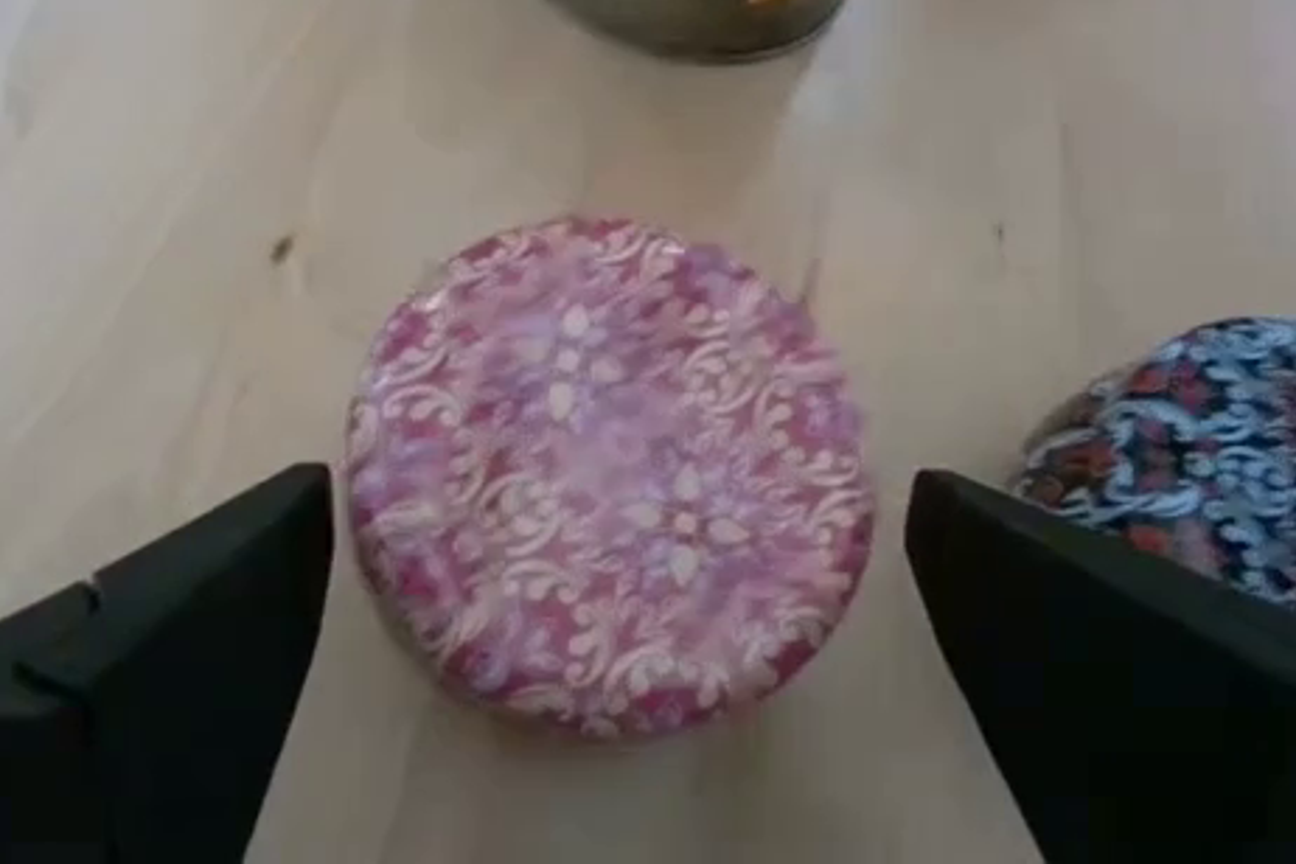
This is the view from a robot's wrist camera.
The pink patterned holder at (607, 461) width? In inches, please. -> approx. 2.4in
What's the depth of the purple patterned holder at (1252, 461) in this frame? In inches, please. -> approx. 4.4in
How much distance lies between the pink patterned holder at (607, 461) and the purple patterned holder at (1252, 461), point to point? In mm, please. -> approx. 80mm
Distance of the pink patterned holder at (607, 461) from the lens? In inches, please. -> approx. 4.0in
